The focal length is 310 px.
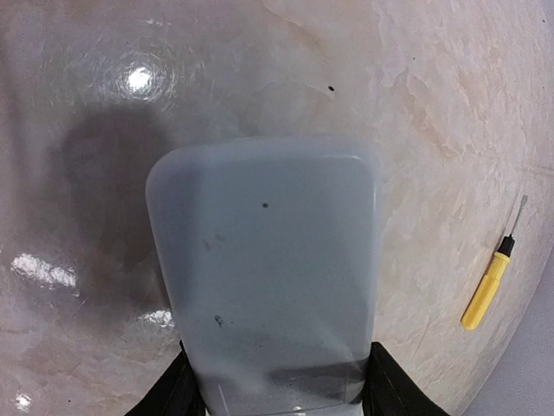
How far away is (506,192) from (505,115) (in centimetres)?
7.7

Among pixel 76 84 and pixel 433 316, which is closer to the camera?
pixel 76 84

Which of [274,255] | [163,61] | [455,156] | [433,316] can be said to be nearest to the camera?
[274,255]

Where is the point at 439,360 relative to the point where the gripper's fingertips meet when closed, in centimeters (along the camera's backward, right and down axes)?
(-16.5, 16.6, 10.6)

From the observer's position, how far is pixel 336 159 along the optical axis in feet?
0.208

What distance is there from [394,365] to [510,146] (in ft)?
0.835

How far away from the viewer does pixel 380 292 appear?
6.61 inches

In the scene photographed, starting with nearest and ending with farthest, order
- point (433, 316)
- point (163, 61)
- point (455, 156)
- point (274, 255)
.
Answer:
point (274, 255) → point (163, 61) → point (455, 156) → point (433, 316)

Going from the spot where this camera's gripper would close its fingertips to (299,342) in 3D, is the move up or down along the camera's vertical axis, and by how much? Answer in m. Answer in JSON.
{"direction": "up", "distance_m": 0.017}

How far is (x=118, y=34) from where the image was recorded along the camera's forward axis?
0.252ft

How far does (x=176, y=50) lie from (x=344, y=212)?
0.074m

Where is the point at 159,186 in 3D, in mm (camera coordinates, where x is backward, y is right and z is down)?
(-61, -25, -5)

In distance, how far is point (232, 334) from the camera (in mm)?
70

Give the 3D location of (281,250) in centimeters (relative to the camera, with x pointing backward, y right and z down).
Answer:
(-6.6, 0.1, 0.9)

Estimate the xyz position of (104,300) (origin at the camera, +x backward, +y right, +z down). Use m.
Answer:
(-0.096, -0.063, 0.033)

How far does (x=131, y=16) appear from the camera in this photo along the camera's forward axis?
0.077 metres

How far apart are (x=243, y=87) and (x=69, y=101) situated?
5.9cm

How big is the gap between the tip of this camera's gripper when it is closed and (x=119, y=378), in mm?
74

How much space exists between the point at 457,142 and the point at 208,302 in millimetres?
180

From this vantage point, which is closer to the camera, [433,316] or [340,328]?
[340,328]

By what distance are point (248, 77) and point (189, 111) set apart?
24mm

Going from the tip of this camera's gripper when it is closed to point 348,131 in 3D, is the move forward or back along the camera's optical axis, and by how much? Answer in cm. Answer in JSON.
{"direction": "forward", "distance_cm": 3.3}

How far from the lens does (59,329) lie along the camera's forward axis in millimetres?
89

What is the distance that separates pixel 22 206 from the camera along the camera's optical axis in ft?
0.246

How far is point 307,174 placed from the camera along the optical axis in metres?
0.063

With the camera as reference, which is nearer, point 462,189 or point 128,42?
point 128,42

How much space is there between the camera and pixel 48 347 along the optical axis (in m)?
0.087
